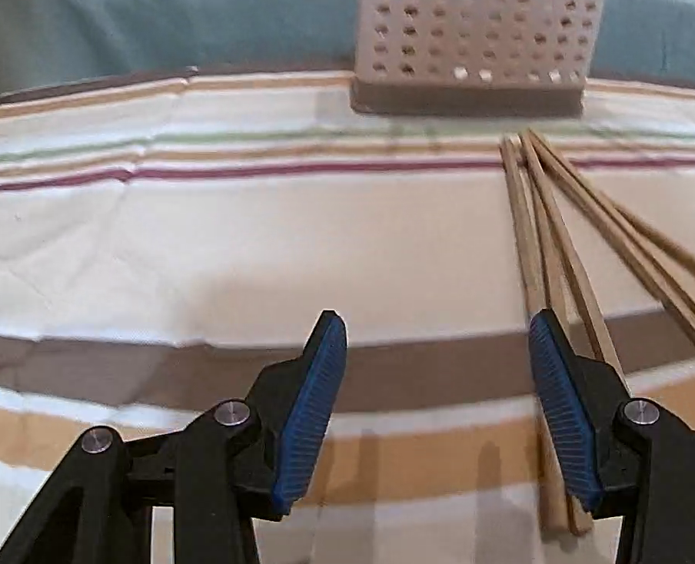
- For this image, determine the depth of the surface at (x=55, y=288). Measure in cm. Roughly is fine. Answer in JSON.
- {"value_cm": 20}
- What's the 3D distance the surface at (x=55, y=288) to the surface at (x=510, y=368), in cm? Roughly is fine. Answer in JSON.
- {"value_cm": 21}
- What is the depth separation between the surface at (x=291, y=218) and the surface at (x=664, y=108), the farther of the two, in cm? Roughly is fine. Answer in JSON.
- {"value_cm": 10}
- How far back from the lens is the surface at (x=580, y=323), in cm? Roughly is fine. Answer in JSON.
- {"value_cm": 18}
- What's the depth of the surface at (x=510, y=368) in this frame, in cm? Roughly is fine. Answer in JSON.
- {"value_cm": 17}
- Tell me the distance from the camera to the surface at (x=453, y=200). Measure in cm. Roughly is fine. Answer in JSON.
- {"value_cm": 25}
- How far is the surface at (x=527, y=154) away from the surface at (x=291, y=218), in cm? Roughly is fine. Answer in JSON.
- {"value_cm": 15}
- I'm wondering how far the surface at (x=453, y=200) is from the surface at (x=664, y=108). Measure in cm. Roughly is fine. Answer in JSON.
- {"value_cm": 27}
